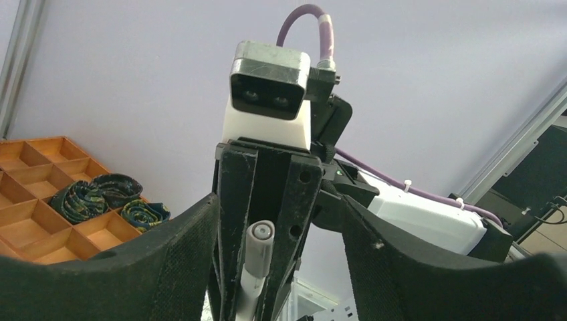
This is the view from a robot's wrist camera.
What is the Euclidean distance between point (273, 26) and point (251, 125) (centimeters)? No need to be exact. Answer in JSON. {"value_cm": 49}
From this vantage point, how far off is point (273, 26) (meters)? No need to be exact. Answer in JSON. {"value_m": 0.60}
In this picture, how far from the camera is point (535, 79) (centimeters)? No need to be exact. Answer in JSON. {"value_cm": 62}
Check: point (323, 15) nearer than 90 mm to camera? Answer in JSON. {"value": false}
